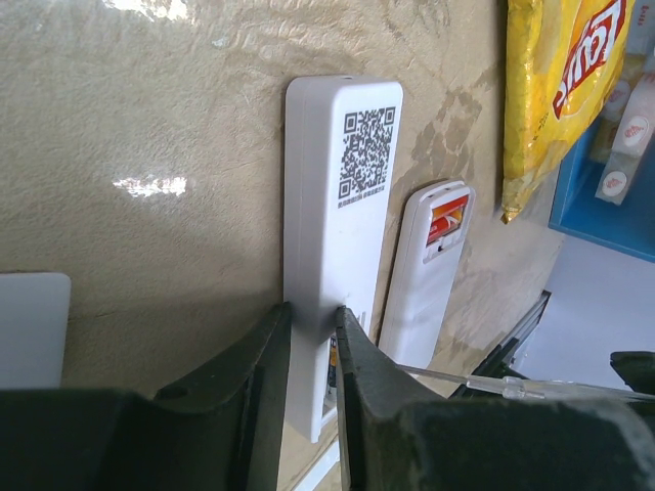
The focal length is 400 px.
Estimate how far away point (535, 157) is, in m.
0.269
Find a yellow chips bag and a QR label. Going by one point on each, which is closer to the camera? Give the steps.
Yellow chips bag: pixel (565, 43), depth ≈ 23.4 cm
QR label: pixel (366, 128), depth ≈ 11.8 cm
Compare the depths: 11.8 < 23.4
Closer to the camera: QR label
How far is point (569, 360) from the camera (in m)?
0.786
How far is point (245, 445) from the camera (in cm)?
7.6
